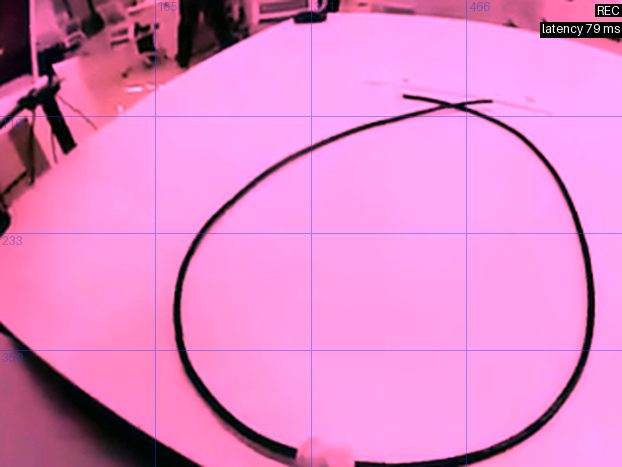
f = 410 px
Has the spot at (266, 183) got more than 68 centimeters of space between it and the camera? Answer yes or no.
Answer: no
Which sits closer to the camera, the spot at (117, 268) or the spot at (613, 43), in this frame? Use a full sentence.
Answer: Comparing the spot at (117, 268) with the spot at (613, 43), the nearer to the camera is the spot at (117, 268).
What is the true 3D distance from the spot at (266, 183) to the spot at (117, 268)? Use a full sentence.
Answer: As the crow flies, the spot at (266, 183) to the spot at (117, 268) is 17 centimeters.
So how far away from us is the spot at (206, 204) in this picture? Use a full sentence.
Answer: Relative to the camera, the spot at (206, 204) sits at a depth of 42 centimeters.
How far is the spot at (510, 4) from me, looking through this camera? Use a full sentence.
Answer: Judging by eye, the spot at (510, 4) is 111 centimeters from the camera.
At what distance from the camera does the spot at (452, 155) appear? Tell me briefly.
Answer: The spot at (452, 155) sits 42 centimeters from the camera.
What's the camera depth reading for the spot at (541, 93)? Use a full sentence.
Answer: The distance between the lens and the spot at (541, 93) is 55 centimeters.
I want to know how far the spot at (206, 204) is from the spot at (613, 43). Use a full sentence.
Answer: distance from the spot at (206, 204) to the spot at (613, 43) is roughly 488 centimeters
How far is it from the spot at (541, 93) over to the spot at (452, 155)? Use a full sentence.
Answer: Measured point to point, the spot at (541, 93) and the spot at (452, 155) are 28 centimeters apart.
